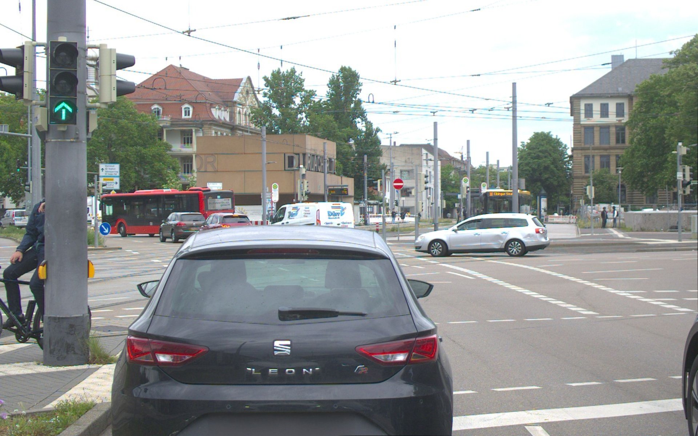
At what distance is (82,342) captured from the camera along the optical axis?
483 inches

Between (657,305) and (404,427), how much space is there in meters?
17.0

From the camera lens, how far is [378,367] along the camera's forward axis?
5777mm

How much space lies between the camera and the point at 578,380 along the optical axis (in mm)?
11752

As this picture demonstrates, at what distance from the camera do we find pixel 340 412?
5.60 meters

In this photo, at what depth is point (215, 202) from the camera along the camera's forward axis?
249ft

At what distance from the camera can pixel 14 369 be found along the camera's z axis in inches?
482

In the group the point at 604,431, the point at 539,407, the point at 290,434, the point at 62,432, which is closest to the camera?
the point at 290,434

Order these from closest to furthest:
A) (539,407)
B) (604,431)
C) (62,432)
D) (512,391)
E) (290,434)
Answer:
1. (290,434)
2. (62,432)
3. (604,431)
4. (539,407)
5. (512,391)

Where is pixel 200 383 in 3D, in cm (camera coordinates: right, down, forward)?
(-66, 76, 565)

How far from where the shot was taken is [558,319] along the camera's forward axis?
737 inches

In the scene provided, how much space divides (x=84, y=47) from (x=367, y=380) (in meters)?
7.24

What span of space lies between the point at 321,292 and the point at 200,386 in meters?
0.70

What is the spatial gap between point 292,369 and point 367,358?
1.14ft

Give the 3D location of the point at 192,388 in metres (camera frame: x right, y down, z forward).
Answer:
(-0.71, 0.80, 5.74)

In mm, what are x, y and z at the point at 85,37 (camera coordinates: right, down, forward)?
(-2581, -1728, 12318)

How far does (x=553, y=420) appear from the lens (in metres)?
9.36

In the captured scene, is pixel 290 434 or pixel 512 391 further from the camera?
pixel 512 391

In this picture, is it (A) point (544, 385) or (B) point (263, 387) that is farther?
(A) point (544, 385)

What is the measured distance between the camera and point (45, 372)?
12.0 metres

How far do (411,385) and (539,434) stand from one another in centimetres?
323

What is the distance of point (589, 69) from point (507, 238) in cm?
940

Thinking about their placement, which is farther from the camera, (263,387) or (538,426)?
(538,426)
